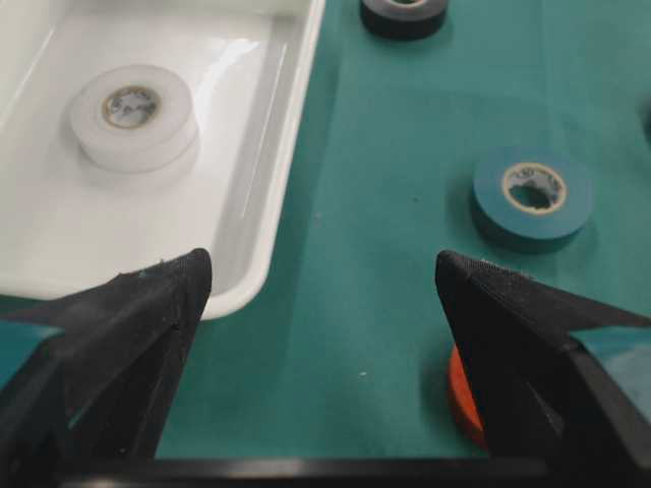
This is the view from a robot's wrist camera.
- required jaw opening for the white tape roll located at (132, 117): 7.3 cm
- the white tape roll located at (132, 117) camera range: 41.1 cm
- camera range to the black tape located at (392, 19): 46.4 cm
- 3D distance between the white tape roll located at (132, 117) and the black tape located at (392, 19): 19.6 cm
